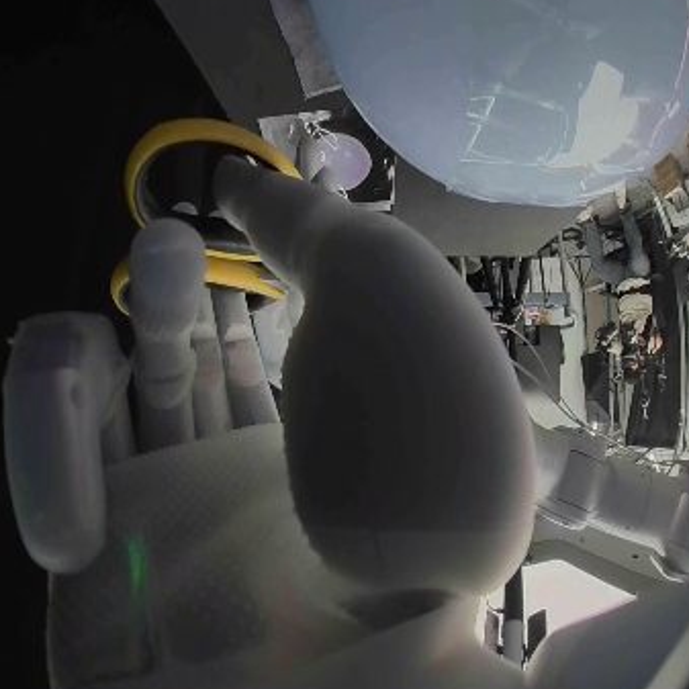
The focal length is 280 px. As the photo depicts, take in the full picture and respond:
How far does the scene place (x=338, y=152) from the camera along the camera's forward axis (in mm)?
310

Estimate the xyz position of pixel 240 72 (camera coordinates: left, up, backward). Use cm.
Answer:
(9.4, 21.4, -20.0)

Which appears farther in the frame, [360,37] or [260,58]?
[260,58]

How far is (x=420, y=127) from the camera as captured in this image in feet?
0.26

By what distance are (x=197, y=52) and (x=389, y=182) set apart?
28.2cm

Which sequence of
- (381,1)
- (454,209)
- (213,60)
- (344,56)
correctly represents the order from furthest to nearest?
1. (454,209)
2. (213,60)
3. (344,56)
4. (381,1)

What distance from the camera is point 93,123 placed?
0.840 feet

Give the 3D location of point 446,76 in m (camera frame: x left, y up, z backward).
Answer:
(-0.031, 0.056, -0.058)

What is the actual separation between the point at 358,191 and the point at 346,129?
0.10 meters

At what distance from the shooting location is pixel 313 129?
278mm

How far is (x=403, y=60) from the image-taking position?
0.203 ft

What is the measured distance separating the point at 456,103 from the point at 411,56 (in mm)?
17

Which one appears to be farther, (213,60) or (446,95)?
(213,60)

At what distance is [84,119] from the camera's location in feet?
0.79

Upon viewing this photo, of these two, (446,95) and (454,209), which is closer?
(446,95)

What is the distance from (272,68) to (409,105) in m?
0.22

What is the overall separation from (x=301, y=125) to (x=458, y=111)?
0.27 metres

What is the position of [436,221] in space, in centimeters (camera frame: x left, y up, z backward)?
(-17.7, 17.5, -48.2)

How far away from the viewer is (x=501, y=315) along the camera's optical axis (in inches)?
30.00

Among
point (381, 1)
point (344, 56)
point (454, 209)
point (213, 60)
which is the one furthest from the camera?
point (454, 209)

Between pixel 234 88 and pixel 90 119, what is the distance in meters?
0.31

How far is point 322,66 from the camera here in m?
0.20

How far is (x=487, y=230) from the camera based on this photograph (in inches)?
19.77
